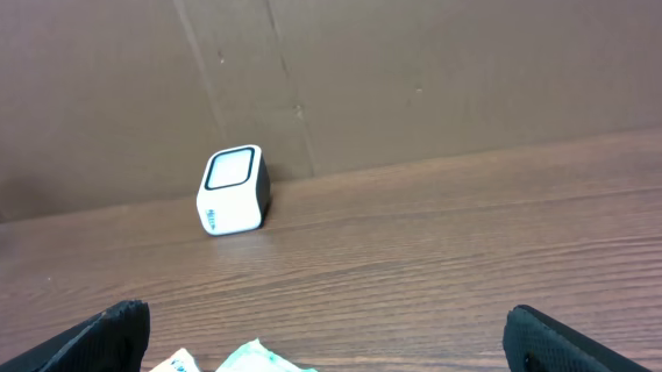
**Question:** Give me the depth of the point at (511, 162). Report lengths in inches.
**Answer:** 21.4 in.

**Question:** Give me the depth of the point at (593, 195). Report lengths in inches.
**Answer:** 16.8 in.

**Question:** Give me the depth of the point at (308, 340). Report lengths in inches.
**Answer:** 13.1 in.

**Question:** Give me the depth of the point at (661, 154). Report lengths in inches.
**Answer:** 18.5 in.

